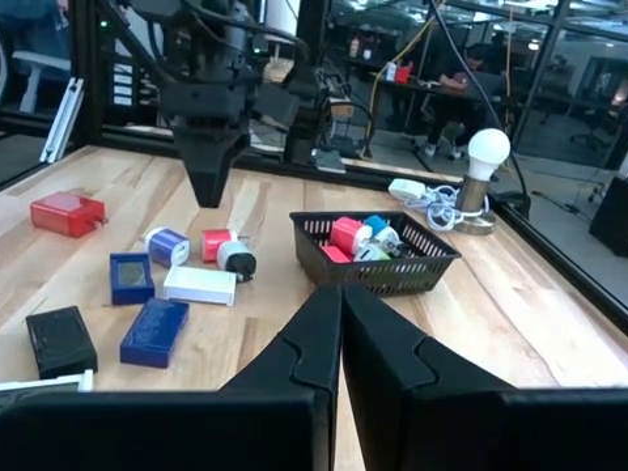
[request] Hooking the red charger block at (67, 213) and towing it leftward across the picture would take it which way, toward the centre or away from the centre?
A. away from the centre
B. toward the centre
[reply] A
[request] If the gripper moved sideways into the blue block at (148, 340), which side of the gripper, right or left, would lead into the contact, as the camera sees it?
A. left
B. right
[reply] A
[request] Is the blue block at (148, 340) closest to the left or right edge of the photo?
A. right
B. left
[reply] B
